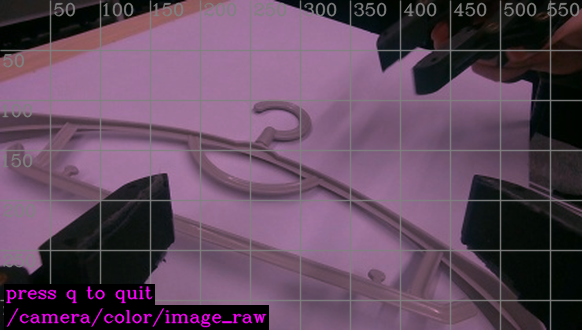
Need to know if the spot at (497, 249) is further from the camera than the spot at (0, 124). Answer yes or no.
No

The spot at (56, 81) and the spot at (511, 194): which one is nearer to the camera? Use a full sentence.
The spot at (56, 81) and the spot at (511, 194) differ in depth, and the closer of them is the spot at (511, 194).

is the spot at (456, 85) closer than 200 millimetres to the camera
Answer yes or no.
No

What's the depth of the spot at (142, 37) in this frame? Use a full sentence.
Judging by eye, the spot at (142, 37) is 406 millimetres from the camera.

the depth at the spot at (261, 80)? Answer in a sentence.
The distance between the camera and the spot at (261, 80) comes out to 366 millimetres.

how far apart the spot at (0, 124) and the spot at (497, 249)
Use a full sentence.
The distance from the spot at (0, 124) to the spot at (497, 249) is 375 millimetres.

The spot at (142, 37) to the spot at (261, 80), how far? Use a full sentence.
The real-world distance between the spot at (142, 37) and the spot at (261, 80) is approximately 187 millimetres.

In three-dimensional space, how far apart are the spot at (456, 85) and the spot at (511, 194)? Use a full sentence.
As the crow flies, the spot at (456, 85) to the spot at (511, 194) is 384 millimetres.

